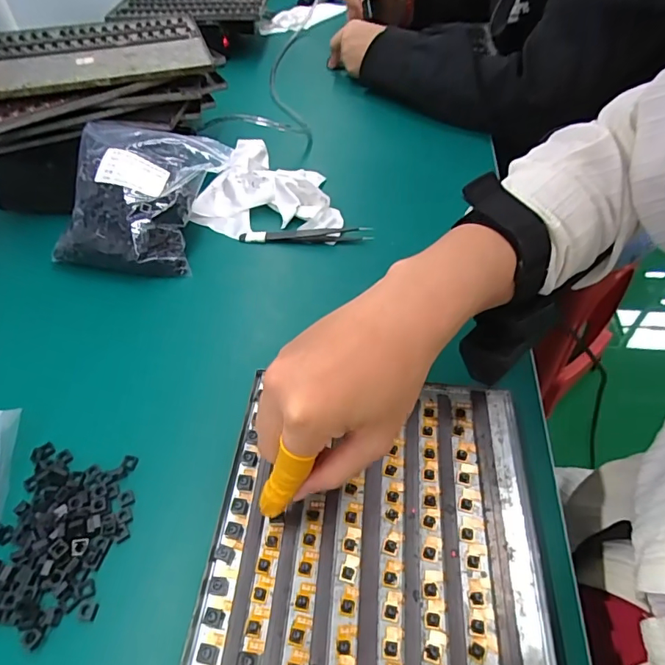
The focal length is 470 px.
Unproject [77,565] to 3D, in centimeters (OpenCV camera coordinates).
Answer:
(-14.6, 13.3, 25.5)

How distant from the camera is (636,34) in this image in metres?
0.55

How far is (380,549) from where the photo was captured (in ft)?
0.87

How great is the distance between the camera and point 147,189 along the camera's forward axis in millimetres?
419

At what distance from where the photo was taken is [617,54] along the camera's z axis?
0.56m

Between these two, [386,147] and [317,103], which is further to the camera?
[317,103]

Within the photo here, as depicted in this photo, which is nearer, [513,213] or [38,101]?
[513,213]

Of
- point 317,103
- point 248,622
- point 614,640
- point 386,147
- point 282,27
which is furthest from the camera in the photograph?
point 282,27

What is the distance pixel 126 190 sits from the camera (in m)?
0.41

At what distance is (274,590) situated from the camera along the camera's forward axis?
251 mm

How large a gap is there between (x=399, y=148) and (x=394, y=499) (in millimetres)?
456

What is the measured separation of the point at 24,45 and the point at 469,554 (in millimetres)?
678

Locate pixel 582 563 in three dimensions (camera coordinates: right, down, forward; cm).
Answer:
(16.4, 15.3, 31.7)

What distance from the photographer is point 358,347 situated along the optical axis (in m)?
0.23

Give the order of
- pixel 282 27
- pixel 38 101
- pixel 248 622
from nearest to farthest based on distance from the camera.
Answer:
pixel 248 622 → pixel 38 101 → pixel 282 27

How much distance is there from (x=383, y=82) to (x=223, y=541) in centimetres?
60.2

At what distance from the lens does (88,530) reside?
265 mm

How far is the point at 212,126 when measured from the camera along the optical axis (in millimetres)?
575

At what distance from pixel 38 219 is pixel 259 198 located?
23.9 cm

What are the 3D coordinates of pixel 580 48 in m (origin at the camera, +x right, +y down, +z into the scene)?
(0.264, -0.304, 0.534)

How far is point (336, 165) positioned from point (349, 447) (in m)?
0.45

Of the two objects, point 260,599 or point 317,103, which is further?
point 317,103

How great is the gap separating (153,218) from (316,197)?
161mm
